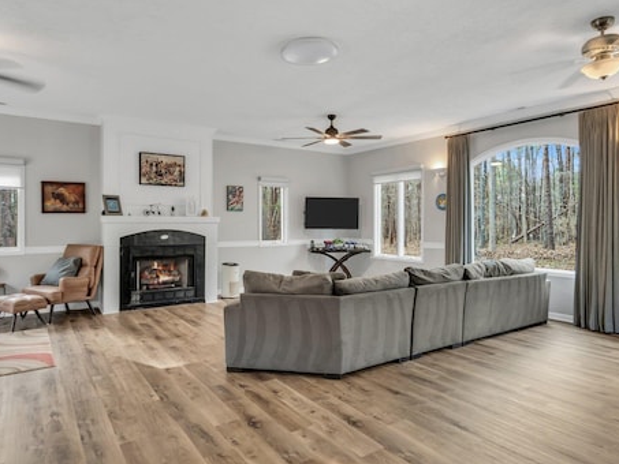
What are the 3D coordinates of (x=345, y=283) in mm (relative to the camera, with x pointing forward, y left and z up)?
(3530, -295, -431)

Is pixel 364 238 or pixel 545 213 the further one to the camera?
pixel 364 238

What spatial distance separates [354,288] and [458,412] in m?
1.19

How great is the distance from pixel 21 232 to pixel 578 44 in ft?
22.5

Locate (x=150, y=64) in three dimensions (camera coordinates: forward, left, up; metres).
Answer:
(4.09, 1.56, 1.64)

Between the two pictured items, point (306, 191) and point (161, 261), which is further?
point (306, 191)

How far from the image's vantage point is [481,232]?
22.2 ft

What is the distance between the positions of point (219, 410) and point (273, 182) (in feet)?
18.5

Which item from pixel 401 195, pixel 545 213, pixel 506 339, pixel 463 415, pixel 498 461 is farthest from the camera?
pixel 401 195

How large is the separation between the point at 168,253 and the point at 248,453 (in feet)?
14.9

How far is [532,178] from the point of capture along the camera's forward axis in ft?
20.2

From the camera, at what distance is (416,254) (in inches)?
305

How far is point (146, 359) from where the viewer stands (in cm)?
392

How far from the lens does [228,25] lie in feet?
10.7

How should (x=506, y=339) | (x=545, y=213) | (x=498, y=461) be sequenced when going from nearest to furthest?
(x=498, y=461), (x=506, y=339), (x=545, y=213)

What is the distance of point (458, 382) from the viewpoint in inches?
134

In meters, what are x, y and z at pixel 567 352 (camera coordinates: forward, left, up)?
(4.21, -2.55, -1.20)

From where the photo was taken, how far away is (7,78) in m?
4.24

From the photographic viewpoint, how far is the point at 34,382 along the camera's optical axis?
3345 millimetres

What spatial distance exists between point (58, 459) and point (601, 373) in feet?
13.5

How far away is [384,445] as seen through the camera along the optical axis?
242cm

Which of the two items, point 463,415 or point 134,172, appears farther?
point 134,172

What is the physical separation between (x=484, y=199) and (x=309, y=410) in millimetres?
5055
